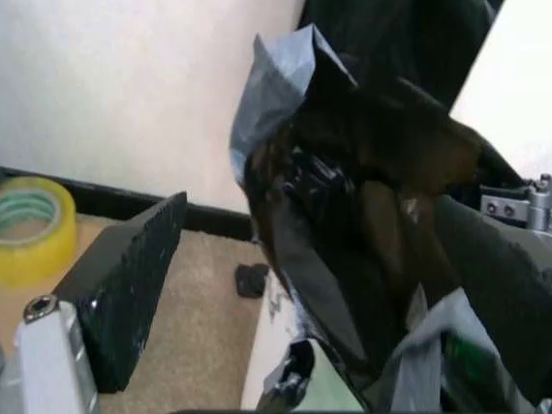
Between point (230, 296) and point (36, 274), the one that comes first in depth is point (36, 274).
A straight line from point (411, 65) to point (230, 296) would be 0.41 meters long.
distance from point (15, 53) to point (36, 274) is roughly 0.23 meters
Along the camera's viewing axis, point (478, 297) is 0.09 meters out.
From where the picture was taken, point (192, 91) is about 0.48 meters away.
